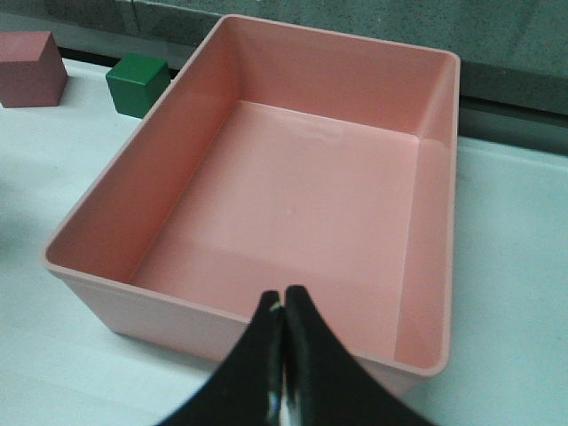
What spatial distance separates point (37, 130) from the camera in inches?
18.88

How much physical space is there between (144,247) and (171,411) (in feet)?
0.44

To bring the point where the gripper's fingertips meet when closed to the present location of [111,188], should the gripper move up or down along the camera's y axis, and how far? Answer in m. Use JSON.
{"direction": "up", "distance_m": 0.042}

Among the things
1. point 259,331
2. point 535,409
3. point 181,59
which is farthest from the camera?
point 181,59

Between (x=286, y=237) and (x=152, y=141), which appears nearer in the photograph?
(x=152, y=141)

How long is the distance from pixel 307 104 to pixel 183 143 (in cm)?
16.5

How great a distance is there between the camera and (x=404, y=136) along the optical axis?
1.618ft

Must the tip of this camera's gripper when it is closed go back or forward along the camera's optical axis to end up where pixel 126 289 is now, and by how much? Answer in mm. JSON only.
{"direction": "forward", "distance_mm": 134}

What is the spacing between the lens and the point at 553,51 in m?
0.45

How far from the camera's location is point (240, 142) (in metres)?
0.47

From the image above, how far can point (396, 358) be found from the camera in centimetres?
32.3

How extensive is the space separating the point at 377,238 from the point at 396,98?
0.535 feet

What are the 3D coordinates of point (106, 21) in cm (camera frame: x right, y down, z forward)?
(-20.2, -20.9, 50.9)

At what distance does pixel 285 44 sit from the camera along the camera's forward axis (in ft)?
1.50

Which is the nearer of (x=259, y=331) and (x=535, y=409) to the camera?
(x=259, y=331)

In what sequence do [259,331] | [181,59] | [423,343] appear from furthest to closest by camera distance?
[181,59] > [423,343] > [259,331]

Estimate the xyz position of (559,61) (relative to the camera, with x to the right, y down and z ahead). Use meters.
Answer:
(0.276, -0.140, 0.437)

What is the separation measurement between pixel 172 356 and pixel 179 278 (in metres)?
0.06

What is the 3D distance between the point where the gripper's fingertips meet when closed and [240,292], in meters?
0.25

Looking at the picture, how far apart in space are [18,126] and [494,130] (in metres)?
0.53

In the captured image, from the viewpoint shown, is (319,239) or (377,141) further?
(377,141)

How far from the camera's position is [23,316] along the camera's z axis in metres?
0.34

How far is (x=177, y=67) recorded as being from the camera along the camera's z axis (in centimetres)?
54.1

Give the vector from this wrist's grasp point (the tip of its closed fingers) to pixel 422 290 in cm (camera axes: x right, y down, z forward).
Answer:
(9.5, 2.9, 18.9)

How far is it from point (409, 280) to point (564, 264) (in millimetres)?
158

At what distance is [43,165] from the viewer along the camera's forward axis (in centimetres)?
44.7

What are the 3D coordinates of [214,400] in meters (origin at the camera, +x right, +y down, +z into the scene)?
(-0.010, 0.030, 0.067)
